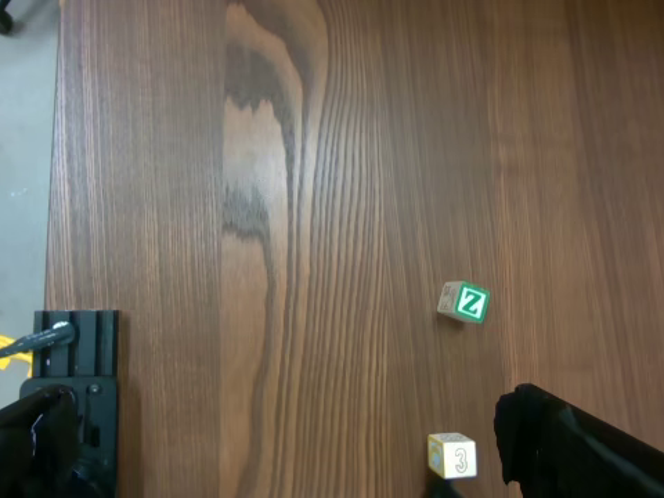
The estimated depth of the surface at [533, 238] from the camera is 47 cm.
Relative to the camera, the surface at [168, 192] sits at a depth of 38 cm.
Seen from the camera, the surface at [24, 317] lies at a depth of 34 cm.
The camera is separated from the surface at [394, 168] by 44 cm.
The 3D distance between the surface at [287, 109] and the surface at [168, 192] comes to 14 cm.
The distance separating the surface at [300, 244] and the surface at [21, 86] is roughly 28 cm.
The range from the camera to the surface at [21, 86] is 36 cm.
The surface at [287, 109] sits 42 cm from the camera.
